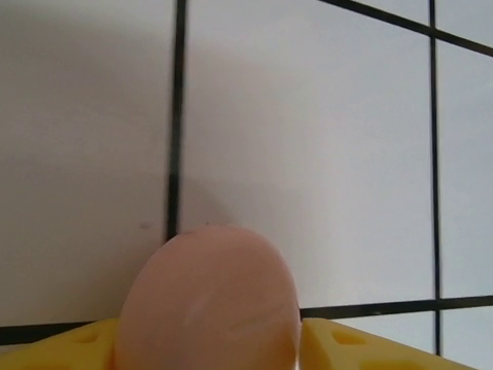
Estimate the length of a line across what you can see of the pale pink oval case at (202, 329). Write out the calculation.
Real span ≈ 3.7 cm
Edges: (118, 329), (298, 329)
Apparent span = 298 - 118 = 180 px
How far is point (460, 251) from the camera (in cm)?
15.0
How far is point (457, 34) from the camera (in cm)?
15.8
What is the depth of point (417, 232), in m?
0.141
